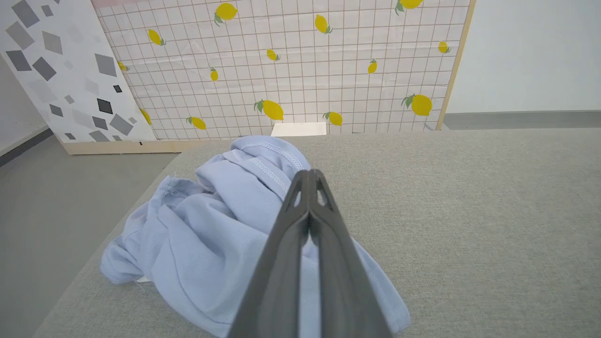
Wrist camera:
<question>distance camera the garment @ 211,235
Use inches.</question>
<answer>approx. 7.4 inches</answer>
<question>From where this photo was taken, how far away is point 382,230 in inches?</question>
<answer>approx. 10.1 inches</answer>
<question>Point 57,109 or point 501,176: which one is nearer the camera?</question>
<answer>point 501,176</answer>
<question>What's the distance from my viewpoint to point 161,163 in inches?</question>
<answer>approx. 39.5 inches</answer>
